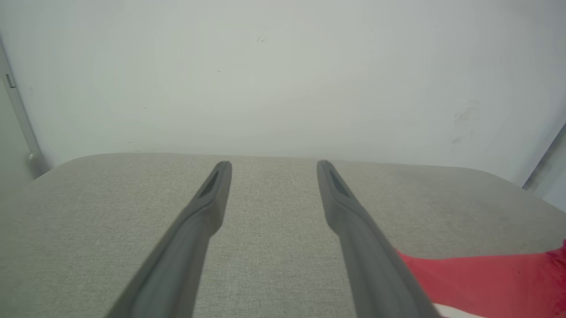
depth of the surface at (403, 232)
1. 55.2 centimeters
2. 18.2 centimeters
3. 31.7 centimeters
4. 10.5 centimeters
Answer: 3
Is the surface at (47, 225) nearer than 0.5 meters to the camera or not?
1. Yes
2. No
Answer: 1
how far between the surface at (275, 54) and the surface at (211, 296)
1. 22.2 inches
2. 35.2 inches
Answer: 1
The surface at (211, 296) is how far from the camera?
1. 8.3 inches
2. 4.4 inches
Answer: 1
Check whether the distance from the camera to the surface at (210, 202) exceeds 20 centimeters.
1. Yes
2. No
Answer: 2
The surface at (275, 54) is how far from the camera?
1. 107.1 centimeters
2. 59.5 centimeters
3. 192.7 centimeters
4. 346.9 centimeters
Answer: 2
